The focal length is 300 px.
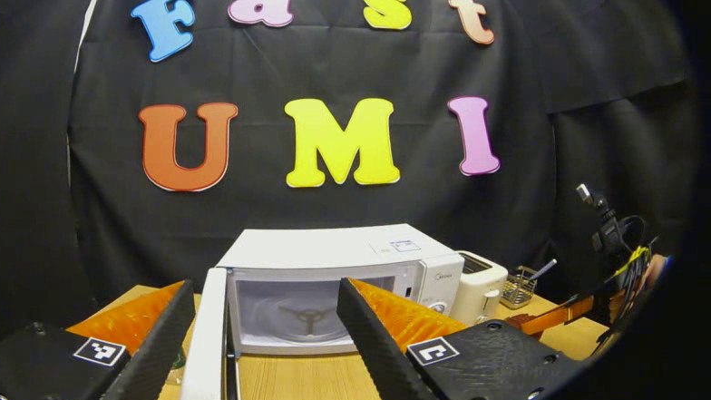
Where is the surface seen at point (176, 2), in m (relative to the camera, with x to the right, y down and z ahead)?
(-0.572, -0.772, 0.629)

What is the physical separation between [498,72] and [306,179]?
0.835 metres

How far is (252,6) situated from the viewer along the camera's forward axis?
723 mm

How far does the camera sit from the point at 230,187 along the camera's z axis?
740mm

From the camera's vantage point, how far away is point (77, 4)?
0.380 meters

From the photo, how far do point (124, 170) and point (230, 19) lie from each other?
662 mm

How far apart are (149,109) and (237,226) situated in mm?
475

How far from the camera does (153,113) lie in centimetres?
64.8

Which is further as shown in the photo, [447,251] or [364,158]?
[364,158]

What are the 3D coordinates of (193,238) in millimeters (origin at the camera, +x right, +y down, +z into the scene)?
(-438, 136, 711)

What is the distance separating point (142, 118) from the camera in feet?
2.078

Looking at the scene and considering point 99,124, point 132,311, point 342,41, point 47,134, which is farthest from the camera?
point 342,41

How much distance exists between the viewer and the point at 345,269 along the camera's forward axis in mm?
428

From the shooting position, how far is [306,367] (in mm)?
442

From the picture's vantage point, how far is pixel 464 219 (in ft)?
3.009

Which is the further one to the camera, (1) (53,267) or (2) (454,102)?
(2) (454,102)

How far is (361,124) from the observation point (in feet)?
2.750

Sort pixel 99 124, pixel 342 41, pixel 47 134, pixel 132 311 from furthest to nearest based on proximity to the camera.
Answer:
1. pixel 342 41
2. pixel 99 124
3. pixel 47 134
4. pixel 132 311

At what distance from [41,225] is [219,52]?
2.697ft

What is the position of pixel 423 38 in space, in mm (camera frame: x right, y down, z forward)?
(286, -619, 868)

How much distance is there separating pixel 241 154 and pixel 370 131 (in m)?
0.386

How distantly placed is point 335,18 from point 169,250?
995mm
